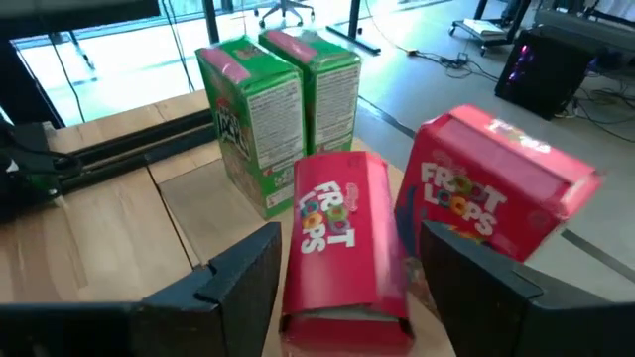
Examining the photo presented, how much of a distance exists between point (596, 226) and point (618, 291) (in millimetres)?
353

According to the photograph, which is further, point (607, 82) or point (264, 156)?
point (607, 82)

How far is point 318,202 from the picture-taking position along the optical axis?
112mm

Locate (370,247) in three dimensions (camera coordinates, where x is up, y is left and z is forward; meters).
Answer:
(-0.021, -0.014, 0.098)

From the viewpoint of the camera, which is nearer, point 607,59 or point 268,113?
point 268,113

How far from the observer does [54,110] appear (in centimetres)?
77.7

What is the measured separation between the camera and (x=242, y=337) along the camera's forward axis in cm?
7.1

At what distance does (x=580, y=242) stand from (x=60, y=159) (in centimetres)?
193.1

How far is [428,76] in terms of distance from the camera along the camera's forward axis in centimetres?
263.4

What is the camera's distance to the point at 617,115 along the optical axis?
7.447ft

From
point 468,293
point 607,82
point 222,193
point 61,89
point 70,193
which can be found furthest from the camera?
point 607,82

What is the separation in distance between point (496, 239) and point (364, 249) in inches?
3.41

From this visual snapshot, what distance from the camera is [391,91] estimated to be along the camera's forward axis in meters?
2.439

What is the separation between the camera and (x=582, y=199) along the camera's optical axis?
12.8 cm

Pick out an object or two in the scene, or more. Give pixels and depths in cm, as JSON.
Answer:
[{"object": "red box", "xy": [341, 238], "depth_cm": 10.0}, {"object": "green boxes", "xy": [278, 118], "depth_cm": 20.6}]

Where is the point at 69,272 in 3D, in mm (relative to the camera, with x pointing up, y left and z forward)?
(-112, 303, 381)

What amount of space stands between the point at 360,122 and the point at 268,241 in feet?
6.856

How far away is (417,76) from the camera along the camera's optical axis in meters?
2.626
